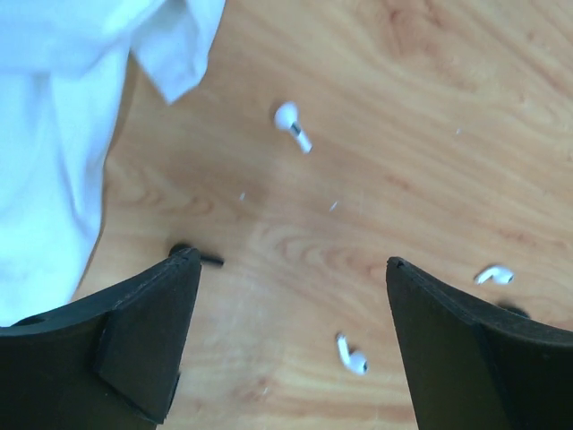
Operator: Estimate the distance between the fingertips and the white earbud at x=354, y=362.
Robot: 145 millimeters
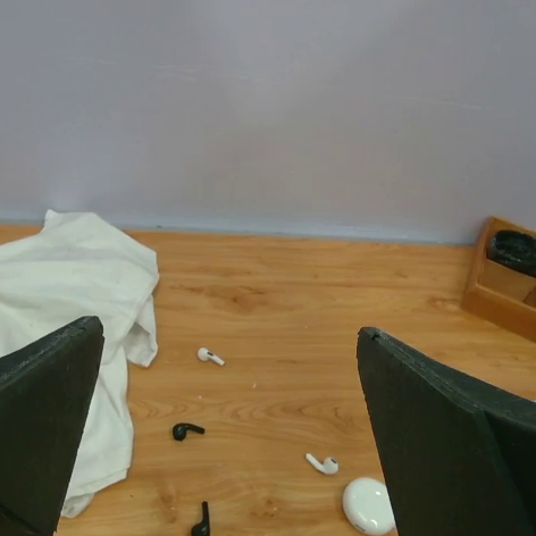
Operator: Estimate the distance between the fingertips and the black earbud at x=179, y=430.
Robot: 317 millimeters
